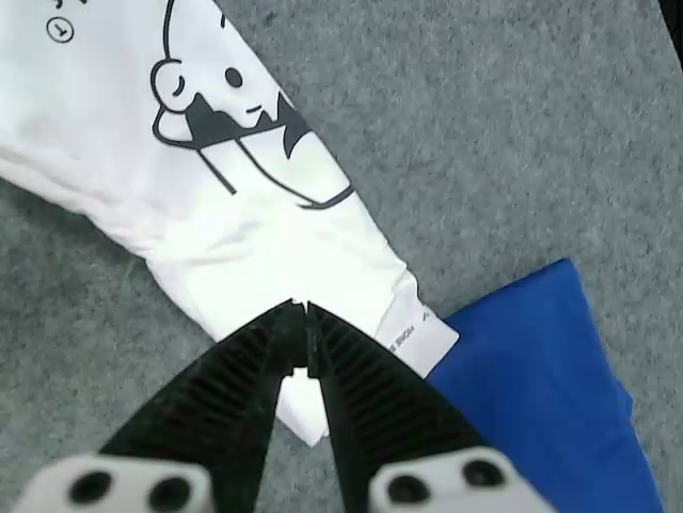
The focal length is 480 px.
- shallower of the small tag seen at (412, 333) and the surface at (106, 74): surface at (106, 74)
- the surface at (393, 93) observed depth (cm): 28.0
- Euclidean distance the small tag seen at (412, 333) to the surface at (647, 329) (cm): 19.3
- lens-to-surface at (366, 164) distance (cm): 28.2
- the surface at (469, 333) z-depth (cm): 28.6
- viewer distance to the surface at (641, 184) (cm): 33.0
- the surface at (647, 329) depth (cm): 34.7
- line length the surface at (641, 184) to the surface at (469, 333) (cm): 16.6
